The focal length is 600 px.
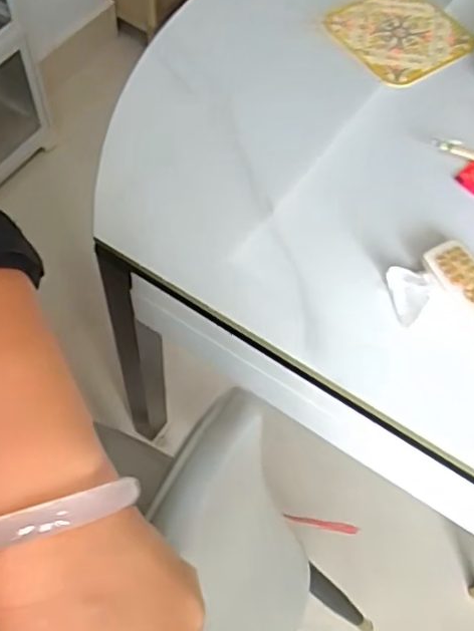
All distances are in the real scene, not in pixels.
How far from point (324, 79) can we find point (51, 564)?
695 mm

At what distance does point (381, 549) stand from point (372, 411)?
0.869 m

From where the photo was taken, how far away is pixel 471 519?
0.702m

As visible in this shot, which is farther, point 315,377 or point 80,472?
point 315,377

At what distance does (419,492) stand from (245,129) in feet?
1.574

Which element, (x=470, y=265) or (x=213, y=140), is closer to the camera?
(x=470, y=265)

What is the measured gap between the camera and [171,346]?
81.8cm

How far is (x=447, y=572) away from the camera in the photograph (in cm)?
124.1

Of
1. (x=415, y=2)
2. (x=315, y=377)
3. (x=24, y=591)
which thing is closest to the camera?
(x=24, y=591)

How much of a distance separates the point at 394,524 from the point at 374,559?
0.092m

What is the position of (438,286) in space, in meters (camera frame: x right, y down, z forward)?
(0.192, -0.025, 0.602)

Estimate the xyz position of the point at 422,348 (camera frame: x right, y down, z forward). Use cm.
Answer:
(17.3, 3.4, 58.5)

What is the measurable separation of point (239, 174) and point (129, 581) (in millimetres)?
605

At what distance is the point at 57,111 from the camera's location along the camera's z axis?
1821mm

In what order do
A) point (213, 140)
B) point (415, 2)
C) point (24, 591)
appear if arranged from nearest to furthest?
point (24, 591)
point (213, 140)
point (415, 2)

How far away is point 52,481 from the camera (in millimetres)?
203

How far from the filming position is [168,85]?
0.756 meters

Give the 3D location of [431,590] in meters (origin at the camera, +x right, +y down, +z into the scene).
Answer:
(0.400, 0.576, 1.247)

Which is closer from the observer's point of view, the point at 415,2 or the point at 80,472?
the point at 80,472

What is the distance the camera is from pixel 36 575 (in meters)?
0.197

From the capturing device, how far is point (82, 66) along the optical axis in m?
1.841

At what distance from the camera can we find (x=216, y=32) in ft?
2.601

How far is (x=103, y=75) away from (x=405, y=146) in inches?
54.81
